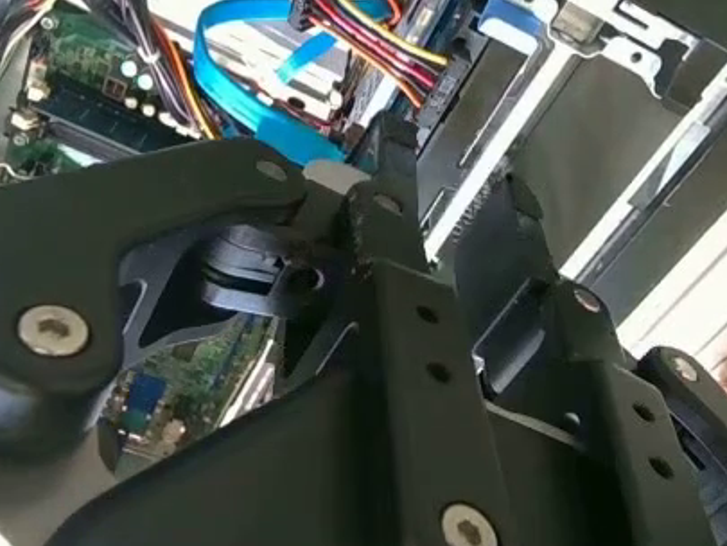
The picture puts pixel (282,78) at a depth of 0.300 m.
The picture puts pixel (627,198) at a depth of 0.211 m.
The picture puts pixel (325,167) at a depth of 0.131 m.
The picture puts pixel (665,178) at a depth of 0.204 m.
The picture puts pixel (259,446) at a depth of 0.075 m.
The picture puts pixel (13,476) at a depth of 0.069 m.
Judging by eye, pixel (408,403) is 0.078 m from the camera.
The distance of pixel (627,198) from pixel (408,403) is about 0.157 m.
